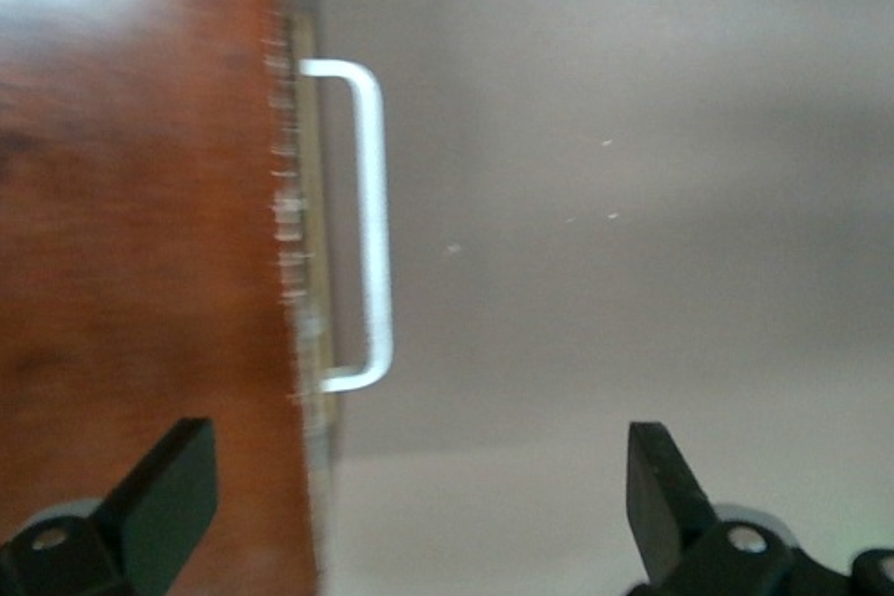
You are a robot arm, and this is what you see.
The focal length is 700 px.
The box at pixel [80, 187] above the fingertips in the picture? Yes.
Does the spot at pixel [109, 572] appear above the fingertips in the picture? No.
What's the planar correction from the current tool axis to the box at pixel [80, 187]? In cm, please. Left by 13.8 cm and up by 5.6 cm.
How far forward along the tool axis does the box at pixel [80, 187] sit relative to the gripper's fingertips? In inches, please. Roughly 4.3 in.
